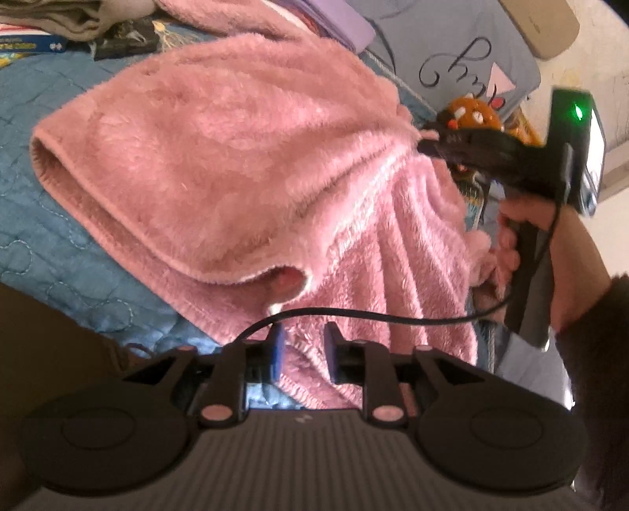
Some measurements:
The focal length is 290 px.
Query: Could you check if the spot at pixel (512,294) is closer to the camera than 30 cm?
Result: Yes.
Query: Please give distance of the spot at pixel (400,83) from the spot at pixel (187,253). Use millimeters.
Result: About 723 mm.
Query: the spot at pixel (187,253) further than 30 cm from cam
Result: No.
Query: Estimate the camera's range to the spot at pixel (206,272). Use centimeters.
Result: About 14.2 cm.
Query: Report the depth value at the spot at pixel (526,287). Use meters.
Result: About 0.183 m.
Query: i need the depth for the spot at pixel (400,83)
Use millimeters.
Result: About 620 mm.
